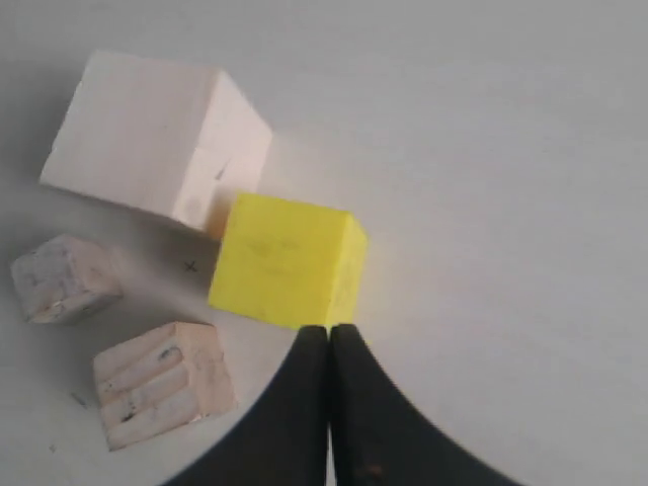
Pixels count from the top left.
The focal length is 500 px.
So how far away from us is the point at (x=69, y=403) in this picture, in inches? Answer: 12.1
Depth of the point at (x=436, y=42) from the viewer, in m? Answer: 0.305
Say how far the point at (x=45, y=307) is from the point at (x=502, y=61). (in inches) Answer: 11.6
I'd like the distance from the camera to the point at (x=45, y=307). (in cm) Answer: 28.1
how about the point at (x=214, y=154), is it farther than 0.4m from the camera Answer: no
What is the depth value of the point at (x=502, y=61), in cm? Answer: 29.2
